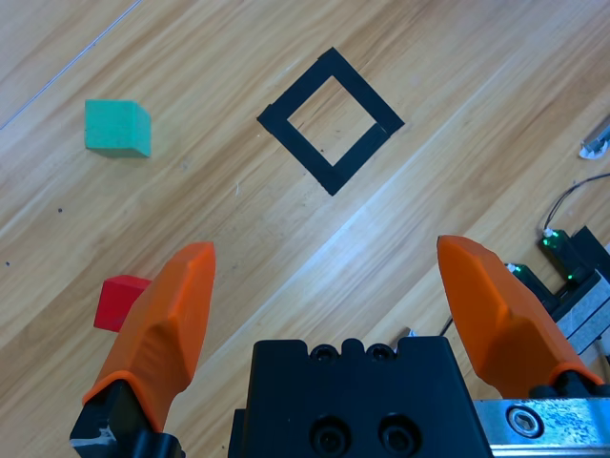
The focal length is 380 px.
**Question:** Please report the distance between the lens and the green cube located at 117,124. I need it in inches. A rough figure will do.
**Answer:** 12

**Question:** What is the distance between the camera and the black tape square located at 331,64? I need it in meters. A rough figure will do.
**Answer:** 0.36

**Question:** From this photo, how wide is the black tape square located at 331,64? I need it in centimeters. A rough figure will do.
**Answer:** 10

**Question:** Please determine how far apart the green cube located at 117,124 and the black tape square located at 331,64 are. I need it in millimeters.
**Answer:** 201

